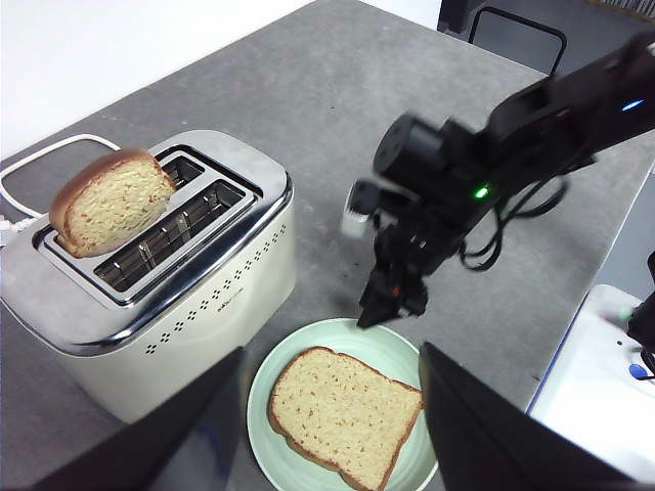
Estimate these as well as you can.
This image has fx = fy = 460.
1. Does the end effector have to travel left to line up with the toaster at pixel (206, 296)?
yes
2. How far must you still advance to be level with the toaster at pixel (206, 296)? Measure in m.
0.250 m
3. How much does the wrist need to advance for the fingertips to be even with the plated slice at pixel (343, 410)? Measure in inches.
11.2 in
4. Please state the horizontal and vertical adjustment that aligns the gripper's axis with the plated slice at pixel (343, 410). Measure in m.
0.007 m to the right, then 0.256 m down
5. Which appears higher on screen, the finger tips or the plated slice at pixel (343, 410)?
the finger tips
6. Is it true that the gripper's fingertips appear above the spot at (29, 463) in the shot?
yes
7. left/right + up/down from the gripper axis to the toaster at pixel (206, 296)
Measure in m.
0.110 m to the left, then 0.107 m down
